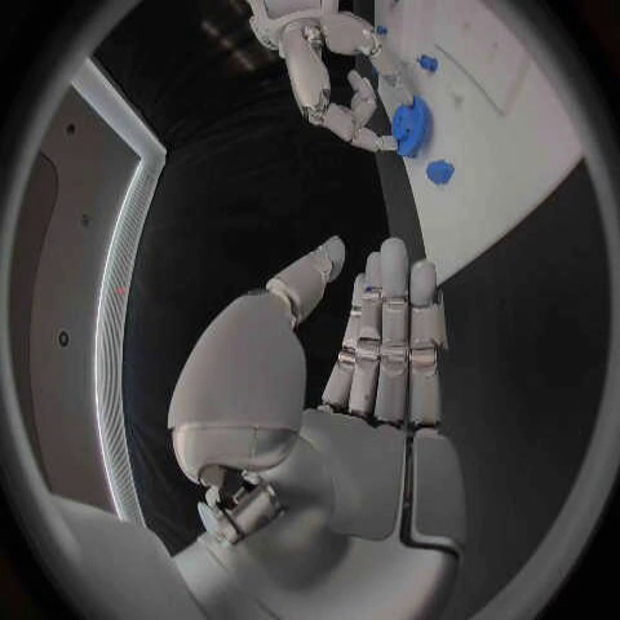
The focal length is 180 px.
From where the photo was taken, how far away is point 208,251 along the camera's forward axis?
0.829 metres

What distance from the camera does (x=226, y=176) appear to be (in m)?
0.922

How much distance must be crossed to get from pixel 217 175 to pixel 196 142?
621mm

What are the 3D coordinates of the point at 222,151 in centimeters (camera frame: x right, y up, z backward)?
(-65.6, 92.5, -97.9)

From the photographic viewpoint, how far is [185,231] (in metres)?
0.895

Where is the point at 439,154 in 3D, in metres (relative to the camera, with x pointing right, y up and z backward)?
(0.132, 0.129, -0.125)

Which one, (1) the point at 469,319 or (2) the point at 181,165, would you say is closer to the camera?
(1) the point at 469,319

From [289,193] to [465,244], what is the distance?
2.818 feet

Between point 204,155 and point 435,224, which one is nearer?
point 435,224

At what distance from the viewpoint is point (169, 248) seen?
0.890 m

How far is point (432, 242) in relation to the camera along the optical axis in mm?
175

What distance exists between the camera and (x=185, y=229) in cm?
90.0

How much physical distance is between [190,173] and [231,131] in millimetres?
418

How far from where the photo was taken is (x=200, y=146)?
105.2 centimetres

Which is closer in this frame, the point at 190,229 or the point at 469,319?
the point at 469,319

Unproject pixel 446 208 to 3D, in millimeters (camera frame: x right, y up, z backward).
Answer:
(138, 84, -138)

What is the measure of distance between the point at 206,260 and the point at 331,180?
0.735 m

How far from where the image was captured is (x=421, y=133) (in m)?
0.132

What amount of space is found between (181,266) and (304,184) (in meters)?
0.788

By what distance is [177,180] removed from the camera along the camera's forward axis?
102.7 cm

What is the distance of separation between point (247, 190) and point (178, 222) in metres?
0.544
